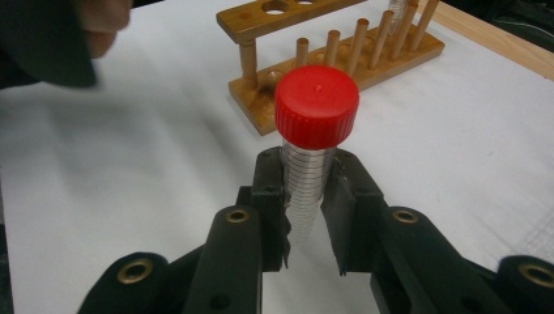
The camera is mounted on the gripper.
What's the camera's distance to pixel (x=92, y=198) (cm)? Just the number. 21.8
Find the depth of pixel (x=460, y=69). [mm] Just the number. 314
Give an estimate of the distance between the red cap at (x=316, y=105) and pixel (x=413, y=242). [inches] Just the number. 1.4
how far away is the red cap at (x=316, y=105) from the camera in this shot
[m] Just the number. 0.054
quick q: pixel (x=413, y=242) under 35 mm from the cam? no
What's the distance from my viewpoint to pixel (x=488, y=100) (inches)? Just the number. 11.3
